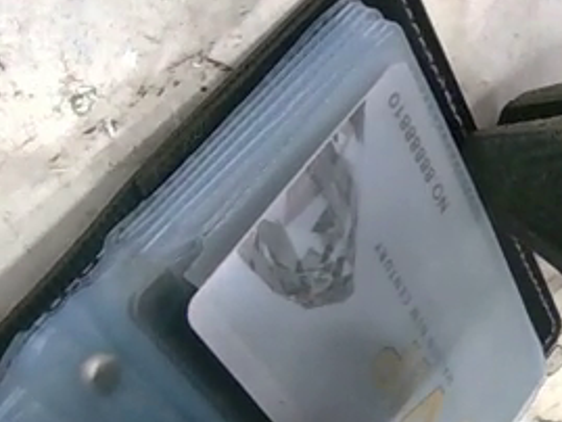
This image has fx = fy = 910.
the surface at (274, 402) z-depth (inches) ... 5.6
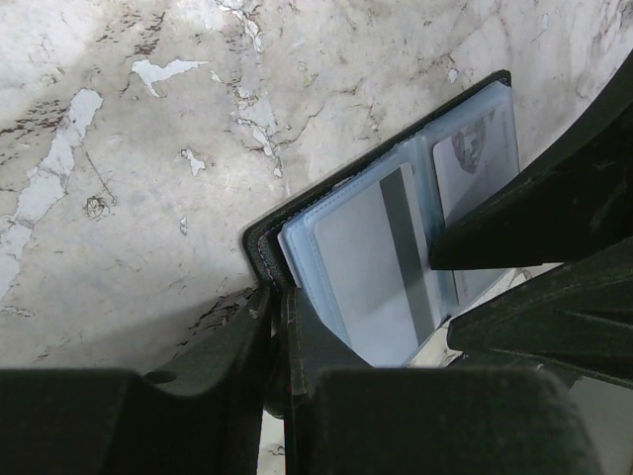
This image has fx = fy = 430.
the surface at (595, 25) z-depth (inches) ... 10.5
